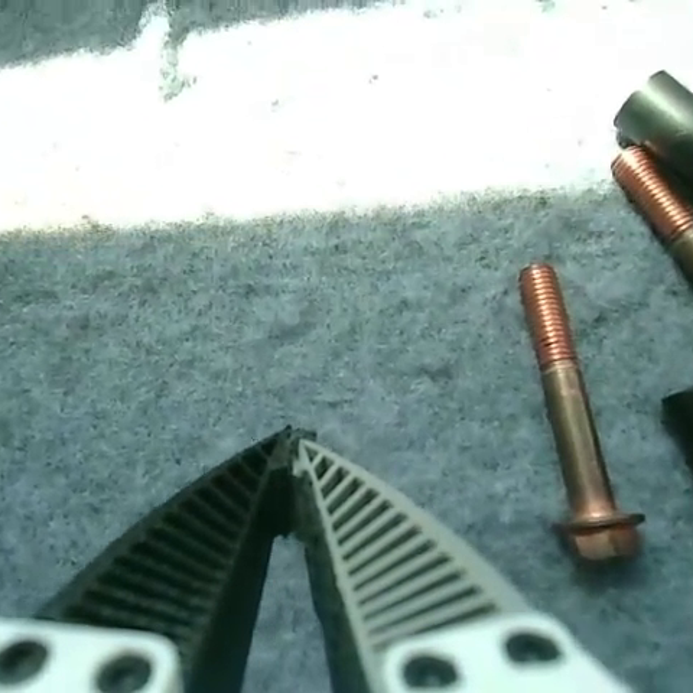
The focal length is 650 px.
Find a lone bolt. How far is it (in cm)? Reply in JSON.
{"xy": [575, 413], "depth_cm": 15.5}
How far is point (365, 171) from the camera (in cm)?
19.2
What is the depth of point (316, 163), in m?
0.195
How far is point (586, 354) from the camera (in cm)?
16.8
